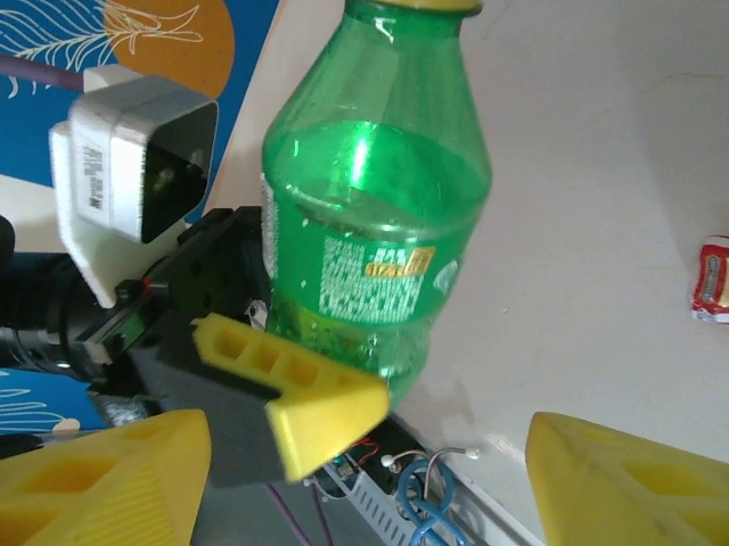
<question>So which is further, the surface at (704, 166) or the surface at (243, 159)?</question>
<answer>surface at (243, 159)</answer>
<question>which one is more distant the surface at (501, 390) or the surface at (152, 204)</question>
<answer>surface at (501, 390)</answer>
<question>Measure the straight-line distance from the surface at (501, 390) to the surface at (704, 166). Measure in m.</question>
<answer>0.254</answer>
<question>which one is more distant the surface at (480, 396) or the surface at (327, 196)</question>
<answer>surface at (480, 396)</answer>
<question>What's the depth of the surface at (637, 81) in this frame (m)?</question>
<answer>0.395</answer>
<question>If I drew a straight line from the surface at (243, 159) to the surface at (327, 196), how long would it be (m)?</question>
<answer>0.609</answer>
